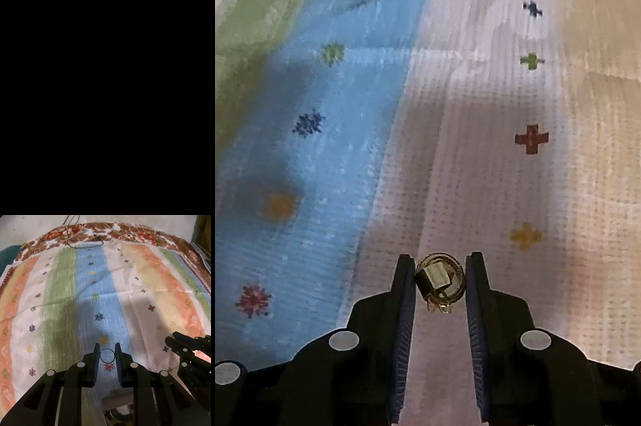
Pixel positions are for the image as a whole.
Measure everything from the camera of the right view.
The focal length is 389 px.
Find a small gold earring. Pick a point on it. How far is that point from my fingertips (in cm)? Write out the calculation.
Where the fingertips would meet: pixel (449, 282), depth ≈ 12.9 cm
Small gold earring: pixel (441, 284), depth ≈ 11.8 cm
Ahead = object depth - fingertip depth = 11.8 - 12.9 = -1.1 cm
Right of the fingertips ≈ -0.2 cm
Down from the fingertips ≈ -0.2 cm
Distance = sqrt(ahead^2 + right^2 + down^2) = sqrt((-1.1)^2 + (-0.2)^2 + (-0.2)^2) = 1.1 cm
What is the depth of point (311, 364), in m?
0.070
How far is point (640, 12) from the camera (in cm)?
27.4
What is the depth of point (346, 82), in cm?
25.5
